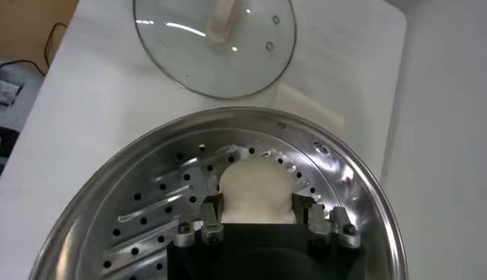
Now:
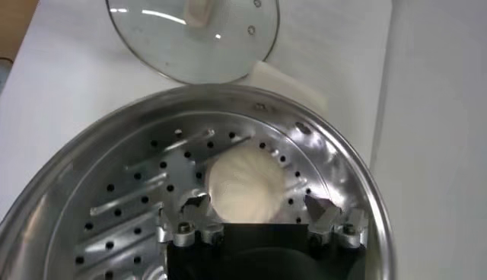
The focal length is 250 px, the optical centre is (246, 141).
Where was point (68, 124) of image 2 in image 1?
[94, 132]
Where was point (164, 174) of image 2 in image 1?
[187, 186]
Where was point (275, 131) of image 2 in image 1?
[293, 148]
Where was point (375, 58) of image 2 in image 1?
[389, 75]
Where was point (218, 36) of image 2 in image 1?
[234, 48]
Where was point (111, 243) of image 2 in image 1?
[136, 250]
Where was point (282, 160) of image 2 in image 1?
[298, 176]
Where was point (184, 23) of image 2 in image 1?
[204, 35]
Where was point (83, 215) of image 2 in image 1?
[112, 223]
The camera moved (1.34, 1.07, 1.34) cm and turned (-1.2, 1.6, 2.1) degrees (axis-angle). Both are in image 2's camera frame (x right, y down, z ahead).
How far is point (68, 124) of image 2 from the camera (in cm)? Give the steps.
In image 1: (94, 132)
Lens distortion: small
Without the rotation = (94, 132) rotated by (1.2, -1.6, -2.1) degrees = (84, 132)
Disparity in x = 84 - 68 = 16 px
Pixels from centre = 84 - 246 = -162 px
Depth = (focal length × move right - pixels from centre × move ahead) / disparity = (250 × 1.34 - (-162) × 1.34) / 16 = (335 - (-217.08)) / 16 = 552.08 / 16 = 34.5 cm
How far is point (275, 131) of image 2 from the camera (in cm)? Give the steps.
In image 1: (293, 148)
Lens distortion: small
Without the rotation = (293, 148) rotated by (1.2, -1.6, -2.1) degrees = (286, 141)
Disparity in x = 286 - 275 = 11 px
Pixels from centre = 286 - 246 = 40 px
Depth = (focal length × move right - pixels from centre × move ahead) / disparity = (250 × 1.34 - 40 × 1.34) / 11 = (335 - 53.6) / 11 = 281.4 / 11 = 25.6 cm
